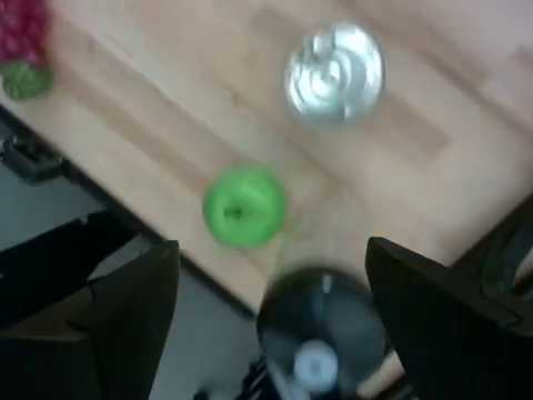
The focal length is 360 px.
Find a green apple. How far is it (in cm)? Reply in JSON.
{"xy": [245, 207], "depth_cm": 32.0}
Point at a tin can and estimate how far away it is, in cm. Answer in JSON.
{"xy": [335, 71], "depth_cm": 29.7}
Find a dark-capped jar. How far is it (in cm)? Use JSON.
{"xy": [321, 329], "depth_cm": 17.6}
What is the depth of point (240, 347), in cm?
149.3
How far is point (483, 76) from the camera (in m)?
0.305
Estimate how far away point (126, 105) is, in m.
0.401
